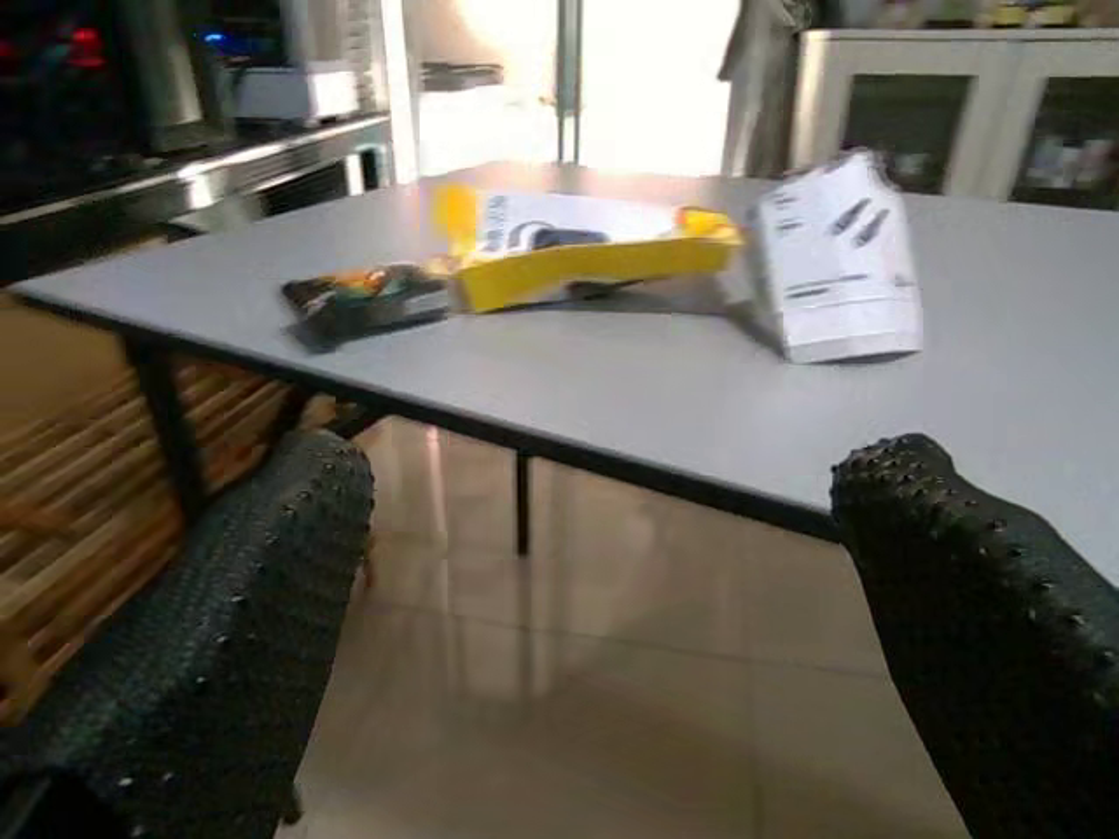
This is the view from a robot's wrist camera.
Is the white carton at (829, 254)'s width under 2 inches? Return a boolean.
false
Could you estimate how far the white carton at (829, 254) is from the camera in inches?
15.5 inches
